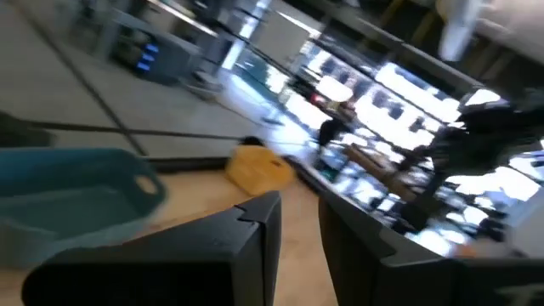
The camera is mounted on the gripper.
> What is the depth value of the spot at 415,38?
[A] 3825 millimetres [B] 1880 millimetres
[A]
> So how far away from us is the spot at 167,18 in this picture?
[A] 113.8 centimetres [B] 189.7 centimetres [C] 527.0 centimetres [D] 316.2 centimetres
[D]
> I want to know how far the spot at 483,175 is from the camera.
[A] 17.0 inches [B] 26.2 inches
[A]
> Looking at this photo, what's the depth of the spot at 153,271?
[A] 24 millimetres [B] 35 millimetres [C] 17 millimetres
[B]
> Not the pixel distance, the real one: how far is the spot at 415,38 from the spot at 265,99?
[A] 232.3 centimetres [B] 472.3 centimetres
[A]
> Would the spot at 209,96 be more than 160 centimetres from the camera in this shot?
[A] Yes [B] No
[A]
